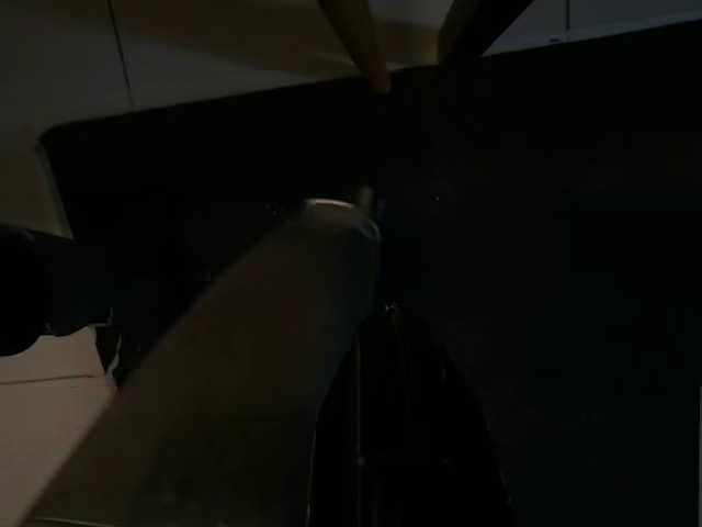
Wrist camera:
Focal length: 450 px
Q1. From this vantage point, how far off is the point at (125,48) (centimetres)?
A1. 57.4cm

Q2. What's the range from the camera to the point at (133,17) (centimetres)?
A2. 56.6cm

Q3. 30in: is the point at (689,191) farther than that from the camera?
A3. no

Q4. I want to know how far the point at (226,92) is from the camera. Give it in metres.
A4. 0.576m

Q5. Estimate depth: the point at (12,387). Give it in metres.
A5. 0.706m

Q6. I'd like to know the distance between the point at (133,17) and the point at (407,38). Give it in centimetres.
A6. 35.9cm

